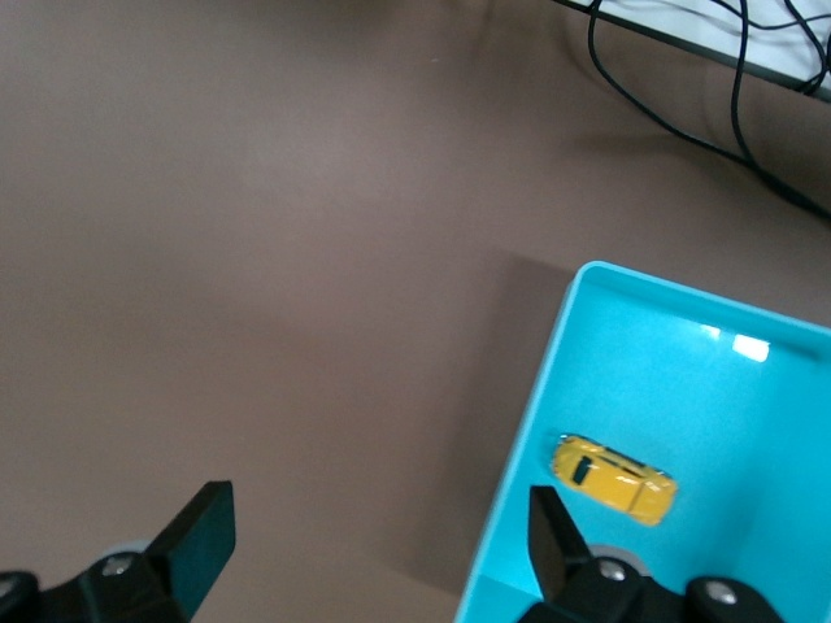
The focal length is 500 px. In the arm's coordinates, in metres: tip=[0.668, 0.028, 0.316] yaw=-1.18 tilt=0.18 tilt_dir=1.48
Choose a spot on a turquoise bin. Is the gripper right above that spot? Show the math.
Turquoise bin: at (705, 386)
Spot straight below the gripper: (457, 365)
Gap right in the picture ~ 0.220 m
Gap up in the picture ~ -0.016 m
Picture right, in the arm's axes = (cos(yaw), sin(yaw)) = (cos(-1.18), sin(-1.18)) = (0.381, -0.925)
Picture up, in the arm's axes = (-sin(yaw), cos(yaw)) = (0.925, 0.381)
Move = gap right * picture right + gap up * picture up = 0.220 * (0.381, -0.925) + (-0.016) * (0.925, 0.381) = (0.069, -0.210) m
Goal = tip + move = (0.668, 0.028) + (0.069, -0.210) = (0.737, -0.182) m
Distance to move = sqrt(0.069**2 + (-0.210)**2) = 0.221 m
Lined up (within 0.02 m)? 0.221 >= 0.02, so no
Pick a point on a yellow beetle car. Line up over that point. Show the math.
Yellow beetle car: at (627, 486)
Spot straight below the gripper: (457, 365)
Gap right in the picture ~ 0.147 m
Gap up in the picture ~ -0.097 m
Picture right, in the arm's axes = (cos(yaw), sin(yaw)) = (cos(-1.18), sin(-1.18)) = (0.381, -0.925)
Picture up, in the arm's axes = (-sin(yaw), cos(yaw)) = (0.925, 0.381)
Move = gap right * picture right + gap up * picture up = 0.147 * (0.381, -0.925) + (-0.097) * (0.925, 0.381) = (-0.034, -0.173) m
Goal = tip + move = (0.668, 0.028) + (-0.034, -0.173) = (0.634, -0.145) m
Distance to move = sqrt((-0.034)**2 + (-0.173)**2) = 0.176 m
Lined up to begin with (within 0.02 m)? 0.176 >= 0.02, so no
